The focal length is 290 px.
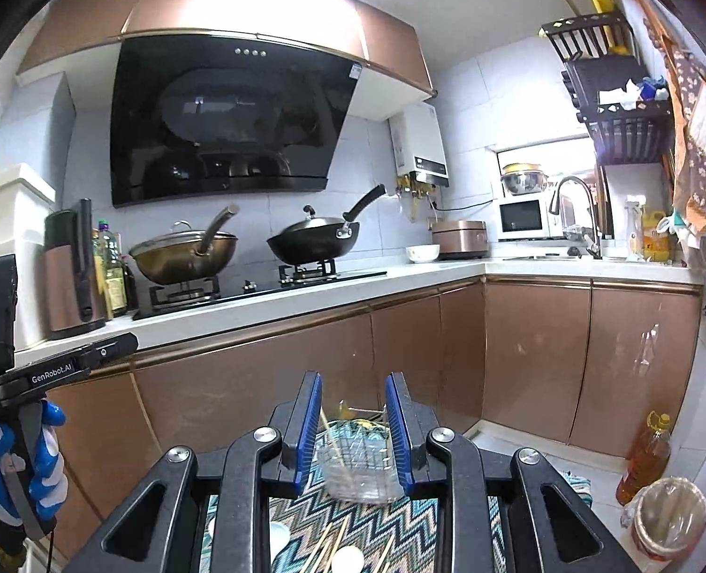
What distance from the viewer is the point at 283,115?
0.87m

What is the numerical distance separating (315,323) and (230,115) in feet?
2.33

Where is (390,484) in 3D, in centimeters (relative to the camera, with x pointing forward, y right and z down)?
(37.9, 6.0, 31.3)

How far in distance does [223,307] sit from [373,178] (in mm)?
1208

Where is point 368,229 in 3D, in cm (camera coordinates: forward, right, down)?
(146.7, 7.9, -29.2)

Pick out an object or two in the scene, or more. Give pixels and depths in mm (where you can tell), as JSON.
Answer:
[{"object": "oil bottle", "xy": [642, 460]}, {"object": "holder", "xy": [360, 469], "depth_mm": 386}, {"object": "lined bin", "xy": [665, 521]}]

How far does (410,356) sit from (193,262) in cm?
66.3

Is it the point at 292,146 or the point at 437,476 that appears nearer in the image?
the point at 437,476

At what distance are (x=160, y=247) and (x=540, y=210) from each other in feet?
5.36

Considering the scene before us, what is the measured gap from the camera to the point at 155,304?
676 mm

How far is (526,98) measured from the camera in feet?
3.93

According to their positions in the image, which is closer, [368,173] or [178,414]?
[178,414]

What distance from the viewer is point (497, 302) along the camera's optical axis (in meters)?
1.05

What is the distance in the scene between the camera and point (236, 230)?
42.48 inches

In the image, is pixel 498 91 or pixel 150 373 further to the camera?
pixel 498 91

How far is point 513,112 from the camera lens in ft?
4.25

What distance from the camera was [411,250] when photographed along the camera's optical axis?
1.45 m

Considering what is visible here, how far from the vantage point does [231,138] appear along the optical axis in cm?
80.0
